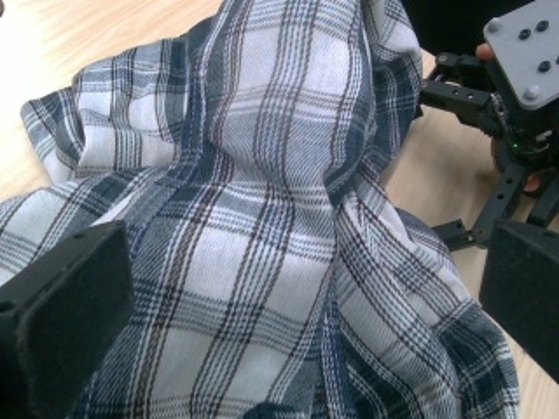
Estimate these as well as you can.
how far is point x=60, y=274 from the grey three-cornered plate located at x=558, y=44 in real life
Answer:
0.217 metres.
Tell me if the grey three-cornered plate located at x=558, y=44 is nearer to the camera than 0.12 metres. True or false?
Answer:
False.
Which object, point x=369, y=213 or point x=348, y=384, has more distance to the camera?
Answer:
Point x=369, y=213.
